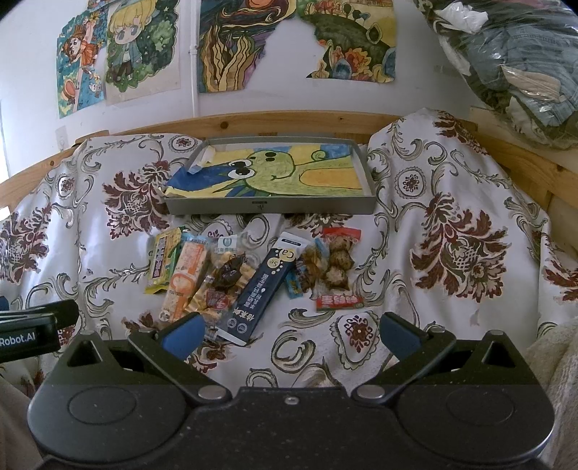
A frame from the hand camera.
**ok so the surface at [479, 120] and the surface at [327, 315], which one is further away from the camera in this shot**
Looks like the surface at [479, 120].

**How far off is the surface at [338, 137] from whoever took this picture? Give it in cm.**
I'd estimate 62.6 centimetres.

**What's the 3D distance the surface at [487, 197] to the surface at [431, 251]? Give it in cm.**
It's about 15.4 centimetres.

